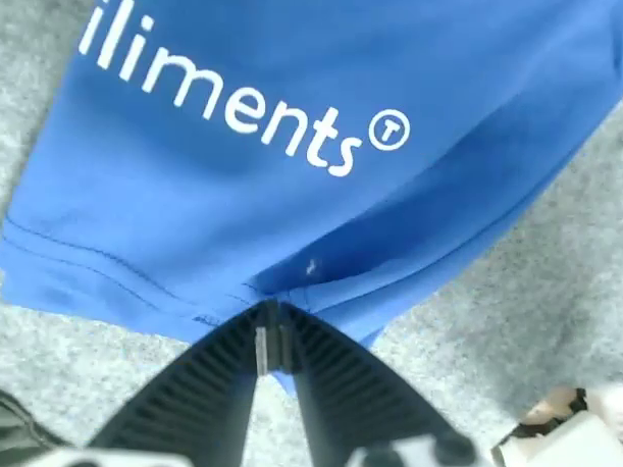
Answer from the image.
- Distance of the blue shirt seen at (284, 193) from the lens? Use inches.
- 6.1 inches
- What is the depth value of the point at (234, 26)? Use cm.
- 13.1 centimeters
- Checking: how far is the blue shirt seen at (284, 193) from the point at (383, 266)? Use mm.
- 47 millimeters
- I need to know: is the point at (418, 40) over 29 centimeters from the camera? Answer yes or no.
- No
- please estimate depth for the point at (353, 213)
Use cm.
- 16.2 centimeters
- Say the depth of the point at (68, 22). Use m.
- 0.129 meters
